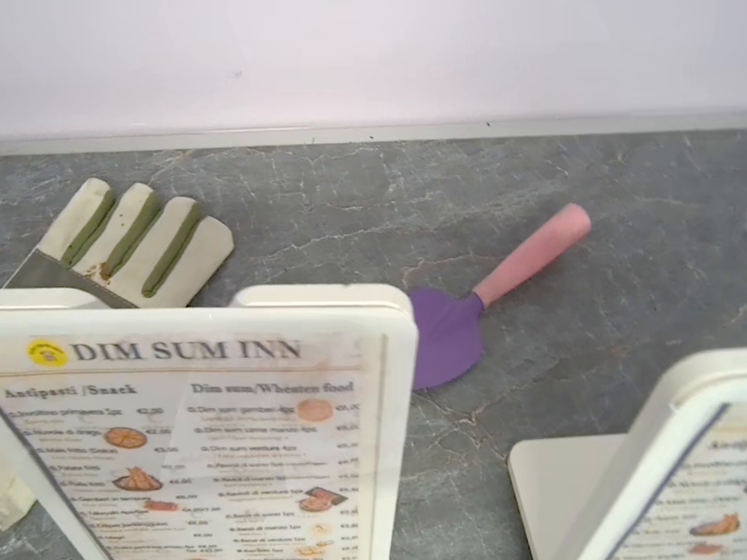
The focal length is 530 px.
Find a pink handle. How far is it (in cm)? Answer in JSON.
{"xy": [567, 224], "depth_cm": 40.9}
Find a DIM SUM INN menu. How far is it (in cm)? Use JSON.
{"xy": [203, 442], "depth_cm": 21.9}
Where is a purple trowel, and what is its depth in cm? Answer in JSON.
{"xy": [451, 349], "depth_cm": 39.6}
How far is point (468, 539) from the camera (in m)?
0.343
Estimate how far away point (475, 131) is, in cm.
50.7
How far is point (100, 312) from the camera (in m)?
0.175
